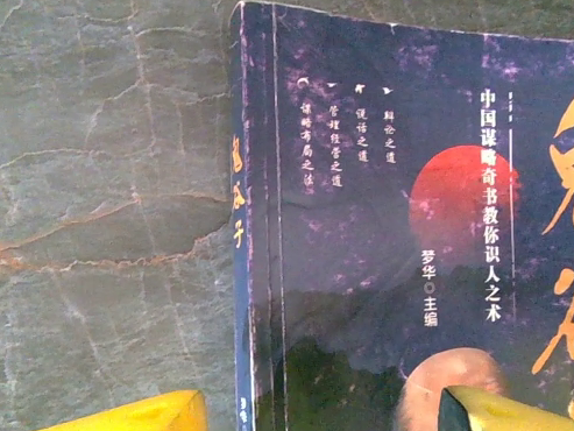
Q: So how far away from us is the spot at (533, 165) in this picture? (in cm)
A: 13.3 cm
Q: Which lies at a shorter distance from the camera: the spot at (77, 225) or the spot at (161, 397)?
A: The spot at (161, 397)
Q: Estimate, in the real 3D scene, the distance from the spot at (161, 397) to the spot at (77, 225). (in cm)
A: 5.5 cm
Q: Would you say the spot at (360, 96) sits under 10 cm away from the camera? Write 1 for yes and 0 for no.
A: 0
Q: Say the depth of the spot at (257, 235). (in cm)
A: 11.3 cm
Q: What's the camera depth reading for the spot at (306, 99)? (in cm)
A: 11.9 cm
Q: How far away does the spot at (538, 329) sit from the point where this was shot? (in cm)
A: 13.0 cm
